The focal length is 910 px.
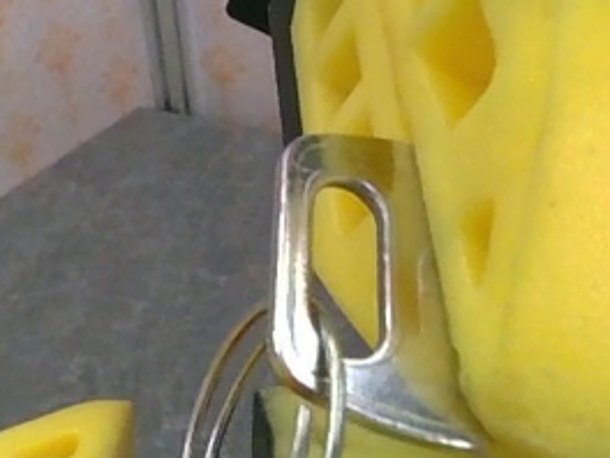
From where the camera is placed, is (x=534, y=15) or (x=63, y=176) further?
(x=63, y=176)

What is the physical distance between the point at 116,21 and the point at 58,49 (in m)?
0.083

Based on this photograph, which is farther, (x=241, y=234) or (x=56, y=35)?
(x=56, y=35)

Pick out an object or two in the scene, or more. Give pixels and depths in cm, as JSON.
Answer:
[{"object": "key", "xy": [396, 382], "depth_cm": 7.0}]

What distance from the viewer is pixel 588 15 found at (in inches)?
2.45

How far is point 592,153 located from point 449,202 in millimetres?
13

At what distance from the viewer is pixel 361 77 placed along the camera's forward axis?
96 mm

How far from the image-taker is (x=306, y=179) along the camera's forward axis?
0.247ft

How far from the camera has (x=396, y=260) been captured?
75 mm

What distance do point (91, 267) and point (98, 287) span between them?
27mm

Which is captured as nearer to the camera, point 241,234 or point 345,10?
point 345,10

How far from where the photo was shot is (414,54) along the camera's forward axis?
0.262ft

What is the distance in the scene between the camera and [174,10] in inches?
35.25

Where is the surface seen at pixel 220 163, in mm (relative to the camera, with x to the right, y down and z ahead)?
(-75, -59, 806)

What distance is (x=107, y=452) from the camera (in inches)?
3.18

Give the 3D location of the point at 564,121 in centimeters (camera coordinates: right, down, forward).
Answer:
(1.7, -0.7, 6.3)

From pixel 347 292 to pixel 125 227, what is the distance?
64.9 cm

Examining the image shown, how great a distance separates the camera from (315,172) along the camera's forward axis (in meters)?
0.076
